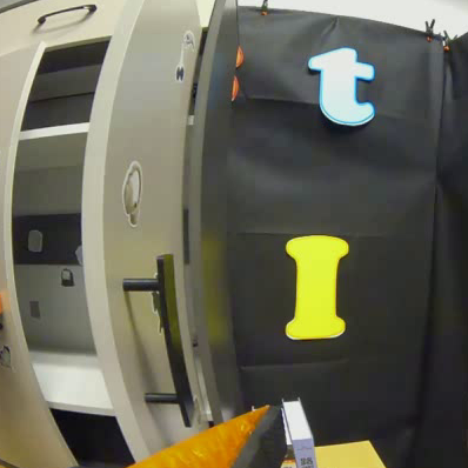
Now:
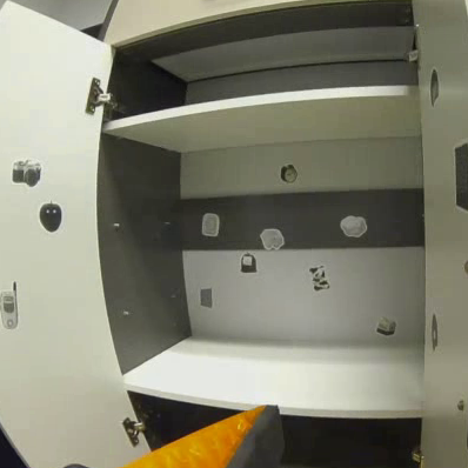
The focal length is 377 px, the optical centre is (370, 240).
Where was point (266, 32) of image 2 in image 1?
[78, 63]
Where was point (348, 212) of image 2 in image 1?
hidden
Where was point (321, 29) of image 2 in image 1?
hidden
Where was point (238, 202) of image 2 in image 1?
[57, 220]
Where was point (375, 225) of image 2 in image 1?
hidden
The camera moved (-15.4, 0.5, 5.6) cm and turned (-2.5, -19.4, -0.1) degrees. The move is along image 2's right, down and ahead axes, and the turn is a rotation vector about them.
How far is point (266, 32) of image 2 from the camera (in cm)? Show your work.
Same point in image 1: (78, 63)
Lens distortion: too large to triangulate
Estimated depth ≈ 46.2 cm
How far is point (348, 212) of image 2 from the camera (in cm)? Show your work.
Same point in image 1: hidden, so can't triangulate
Estimated depth ≈ 68.7 cm
